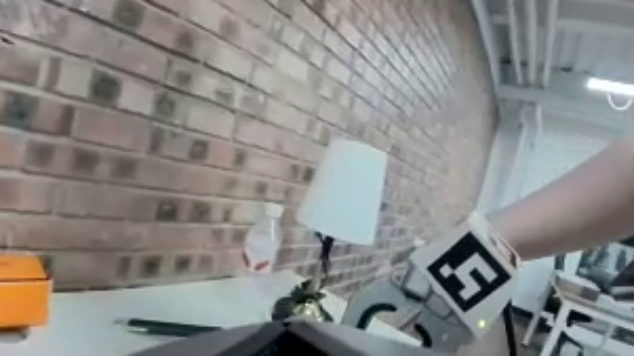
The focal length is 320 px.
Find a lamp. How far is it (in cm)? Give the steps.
Location: (344, 196)
Opposite edges: (301, 224), (374, 239)
Span in pixels = √((374 - 301)² + (239 - 224)²) = 75 px
True span ≈ 13.8 cm
Depth = focal length · true span / span in pixels = 320 · 13.8 / 75 = 58.9 cm
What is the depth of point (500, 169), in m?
3.52
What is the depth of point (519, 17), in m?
2.49
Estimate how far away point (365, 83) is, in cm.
103.0
